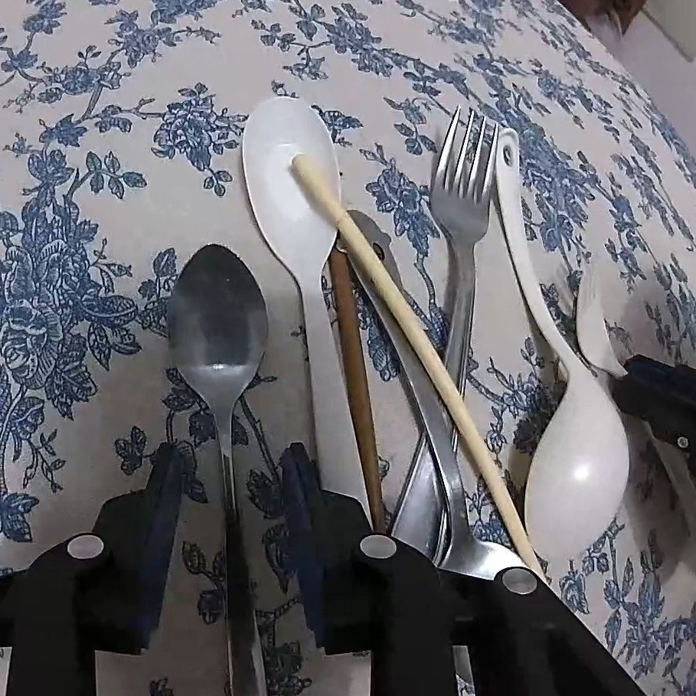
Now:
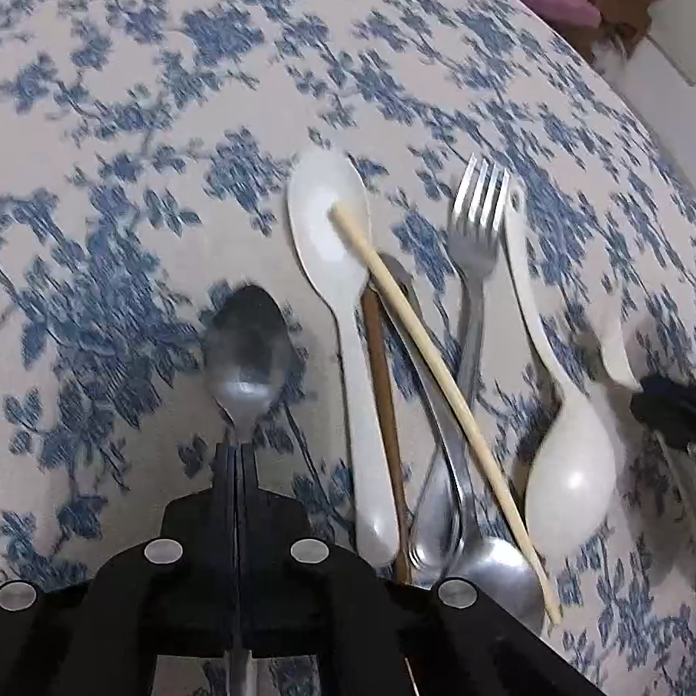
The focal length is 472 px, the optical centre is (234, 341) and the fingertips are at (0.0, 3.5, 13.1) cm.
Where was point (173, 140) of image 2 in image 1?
[121, 99]
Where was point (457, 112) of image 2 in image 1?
[441, 65]
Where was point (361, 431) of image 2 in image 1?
[328, 418]
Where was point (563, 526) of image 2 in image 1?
[568, 524]
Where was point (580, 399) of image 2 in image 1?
[587, 378]
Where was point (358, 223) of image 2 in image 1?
[325, 178]
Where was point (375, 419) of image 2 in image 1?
[345, 404]
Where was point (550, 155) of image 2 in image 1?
[545, 111]
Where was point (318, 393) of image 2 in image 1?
[277, 375]
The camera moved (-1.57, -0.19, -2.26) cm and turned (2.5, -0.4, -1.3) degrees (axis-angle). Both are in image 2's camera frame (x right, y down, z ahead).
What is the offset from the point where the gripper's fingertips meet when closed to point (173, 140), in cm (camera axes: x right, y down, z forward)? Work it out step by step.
Match in image 1: (121, 99)
Lens distortion: too large to triangulate
Depth ≈ 20.2 cm
Right of the camera ≈ -2.8 cm
Down from the camera ≈ -9.2 cm
Offset = (right, down, depth) − fingertips = (-2.8, -9.2, 20.2) − (0.0, 3.5, 13.1) = (-2.8, -12.7, 7.1) cm
Would closing now pinch that exact spot? no
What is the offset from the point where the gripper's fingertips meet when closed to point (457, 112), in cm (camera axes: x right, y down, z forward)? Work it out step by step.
Match in image 1: (441, 65)
Lens distortion: too large to triangulate
Depth ≈ 23.1 cm
Right of the camera ≈ 13.1 cm
Down from the camera ≈ -13.4 cm
Offset = (right, down, depth) − fingertips = (13.1, -13.4, 23.1) − (0.0, 3.5, 13.1) = (13.1, -16.9, 10.0) cm
Would closing now pinch that exact spot? no
